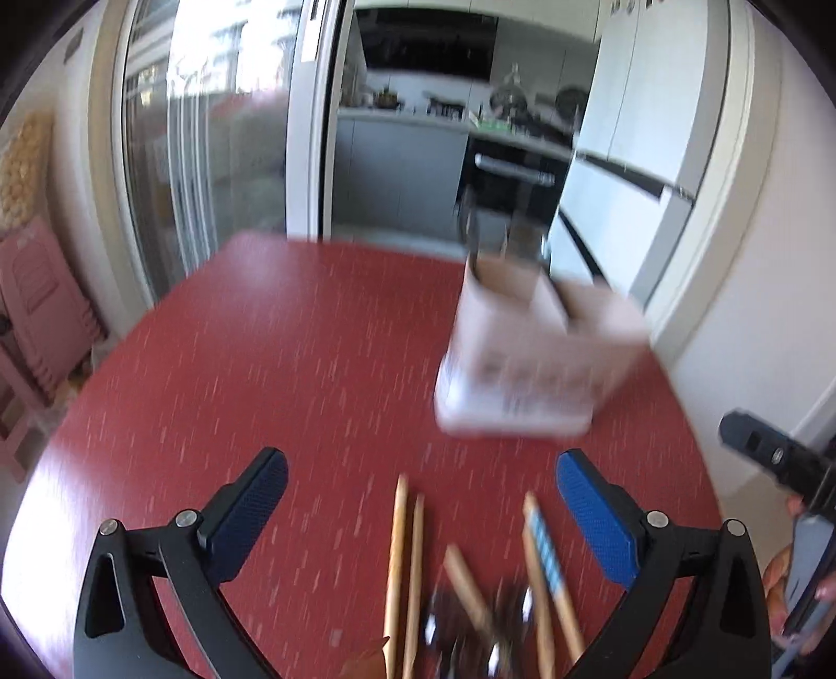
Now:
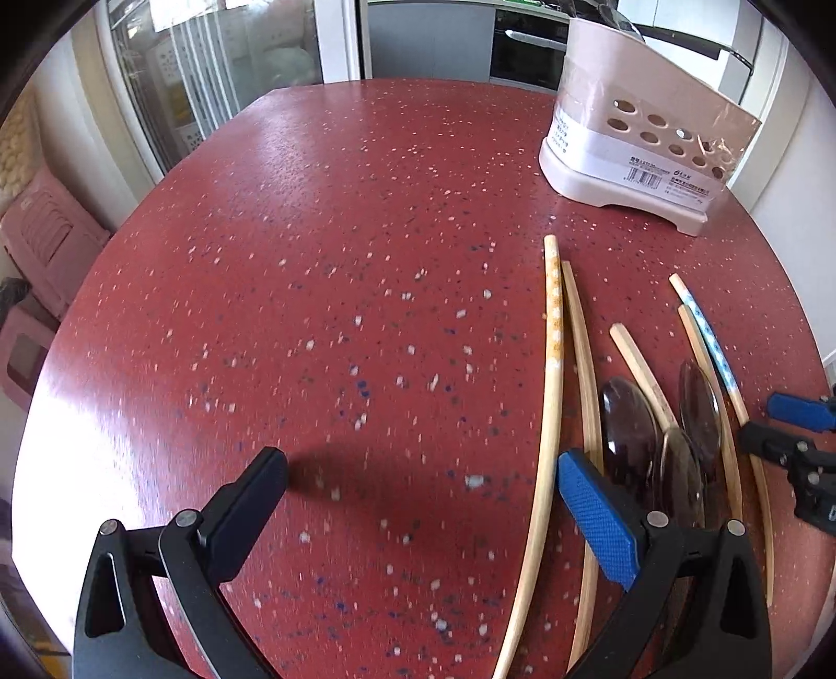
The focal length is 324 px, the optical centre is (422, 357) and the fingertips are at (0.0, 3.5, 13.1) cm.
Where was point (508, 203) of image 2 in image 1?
[394, 441]
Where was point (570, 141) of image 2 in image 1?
[451, 388]
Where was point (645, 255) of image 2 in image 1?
[506, 476]
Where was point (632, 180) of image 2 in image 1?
[506, 413]
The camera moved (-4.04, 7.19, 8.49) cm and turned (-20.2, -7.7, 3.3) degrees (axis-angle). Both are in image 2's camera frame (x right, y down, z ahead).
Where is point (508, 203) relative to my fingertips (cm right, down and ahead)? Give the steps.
Match in image 1: (394, 441)
Lens distortion: too large to triangulate
Depth by eye ~ 18.2 cm
Right of the camera ~ 5.4 cm
Down from the camera ~ -9.7 cm
From the fingertips = (right, down, depth) - fingertips = (5.4, -9.7, 18.2) - (0.0, 3.5, 13.1) = (5.4, -13.2, 5.1) cm
Between the fingers? no
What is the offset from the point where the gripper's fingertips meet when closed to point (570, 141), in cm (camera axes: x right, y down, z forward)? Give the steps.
Match in image 1: (451, 388)
Lens distortion: too large to triangulate
Depth by eye ~ 16.1 cm
Right of the camera ~ 9.7 cm
Down from the camera ~ -14.2 cm
From the fingertips = (right, down, depth) - fingertips = (9.7, -14.2, 16.1) - (0.0, 3.5, 13.1) = (9.7, -17.7, 3.0) cm
Between the fingers? no
